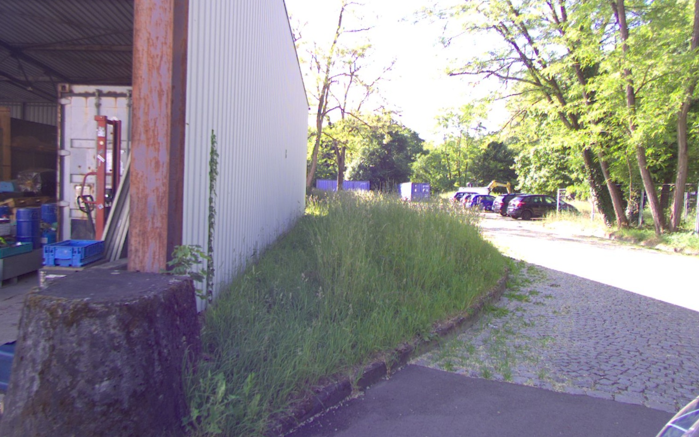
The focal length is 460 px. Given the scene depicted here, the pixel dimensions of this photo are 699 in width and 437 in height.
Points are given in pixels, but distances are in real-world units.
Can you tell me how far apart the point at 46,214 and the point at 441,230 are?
21.3 feet

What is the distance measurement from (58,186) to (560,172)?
2118 inches

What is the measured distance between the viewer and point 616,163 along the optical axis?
18750 millimetres

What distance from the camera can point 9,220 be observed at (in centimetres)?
600

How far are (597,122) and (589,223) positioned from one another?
5168mm

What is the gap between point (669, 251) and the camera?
14.2 m

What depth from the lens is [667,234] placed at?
16.6 meters

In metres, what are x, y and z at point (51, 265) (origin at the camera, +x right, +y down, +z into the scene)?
(-2.21, 0.34, 3.27)

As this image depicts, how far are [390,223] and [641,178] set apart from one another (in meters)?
15.0

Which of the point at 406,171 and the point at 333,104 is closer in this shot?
the point at 333,104

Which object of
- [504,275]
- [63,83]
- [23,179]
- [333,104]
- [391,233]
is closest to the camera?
[63,83]

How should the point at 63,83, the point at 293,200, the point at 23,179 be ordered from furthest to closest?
the point at 293,200
the point at 23,179
the point at 63,83

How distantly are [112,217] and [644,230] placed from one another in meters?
19.6

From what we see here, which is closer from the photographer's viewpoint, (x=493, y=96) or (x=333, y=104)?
(x=493, y=96)

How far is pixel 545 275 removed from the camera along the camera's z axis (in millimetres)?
9346

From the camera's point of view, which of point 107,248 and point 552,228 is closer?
point 107,248

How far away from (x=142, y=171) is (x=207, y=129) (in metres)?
1.14

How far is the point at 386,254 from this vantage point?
22.7ft

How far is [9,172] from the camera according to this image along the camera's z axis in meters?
12.4

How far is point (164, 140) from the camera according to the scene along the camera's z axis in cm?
357

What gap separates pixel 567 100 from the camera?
70.7ft

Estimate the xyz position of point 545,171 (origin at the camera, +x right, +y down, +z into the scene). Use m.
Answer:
(20.86, -4.89, 51.16)

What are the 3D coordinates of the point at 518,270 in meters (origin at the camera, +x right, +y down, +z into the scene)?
(3.40, 1.01, 9.75)
